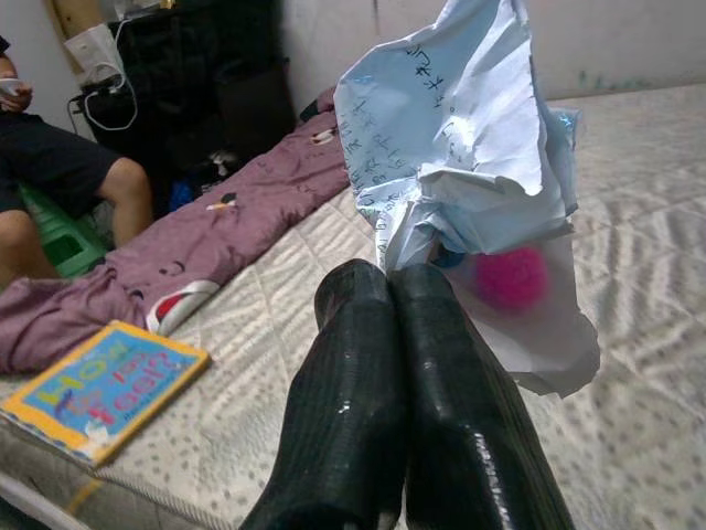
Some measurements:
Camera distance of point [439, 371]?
The camera is 6.3 cm from point [439, 371].
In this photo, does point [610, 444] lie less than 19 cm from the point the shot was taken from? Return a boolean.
false
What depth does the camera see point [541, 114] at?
It's 10.4 cm away.
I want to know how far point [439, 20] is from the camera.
Estimated at 12.7 cm.
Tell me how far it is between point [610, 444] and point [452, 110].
Somewhere around 32.3 cm.
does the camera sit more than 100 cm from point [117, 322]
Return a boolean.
false
